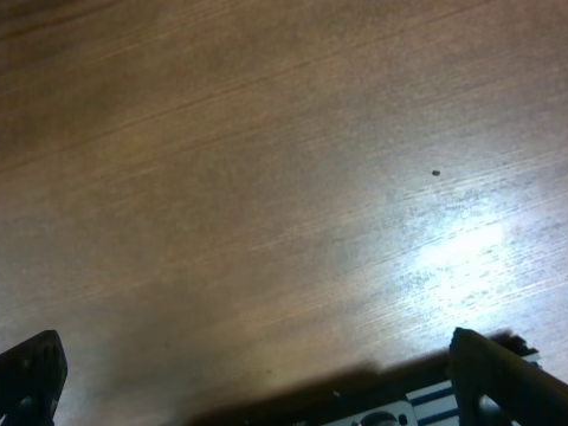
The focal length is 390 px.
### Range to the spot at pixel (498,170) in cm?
Roughly 28.1 cm

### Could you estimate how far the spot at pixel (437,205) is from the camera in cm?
Roughly 28.2 cm

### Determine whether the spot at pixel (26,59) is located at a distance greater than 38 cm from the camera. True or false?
False

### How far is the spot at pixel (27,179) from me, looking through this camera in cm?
Roughly 24.6 cm

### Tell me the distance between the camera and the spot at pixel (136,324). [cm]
Roughly 27.7 cm

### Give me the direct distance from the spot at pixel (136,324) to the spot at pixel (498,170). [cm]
Roughly 28.2 cm

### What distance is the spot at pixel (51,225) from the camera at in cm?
Roughly 25.4 cm

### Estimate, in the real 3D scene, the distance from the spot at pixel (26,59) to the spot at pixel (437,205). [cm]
Roughly 29.2 cm

